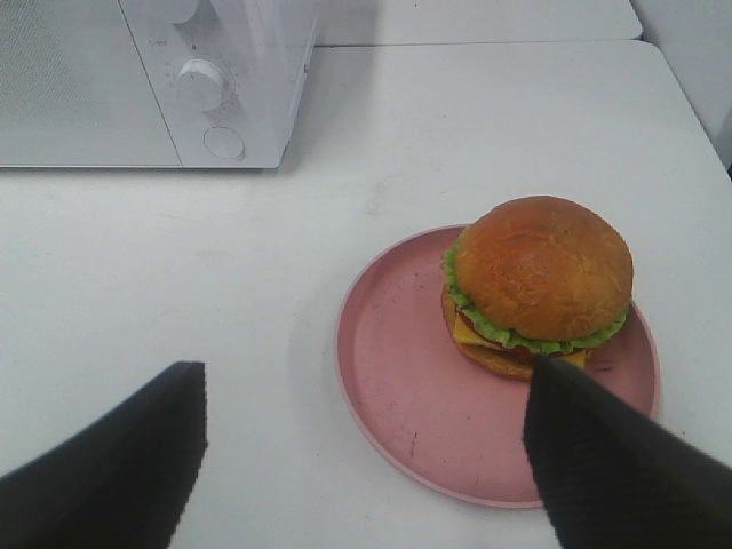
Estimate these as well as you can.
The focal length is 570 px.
Q1. Which way does the round button seen at (222, 142) slide in the picture if it's pulled away from the burger, right or left?
A1. left

Q2. Going from the bottom of the image toward the top, which do you get to later: the round button seen at (222, 142) or the burger?
A2. the round button

Q3. After a vertical flip of this frame, where would the burger appear: right or left?
A3. right

Q4. Suppose the picture were reflected as in a mirror. Where would the gripper sit relative to the round button seen at (222, 142), right or left?
A4. left

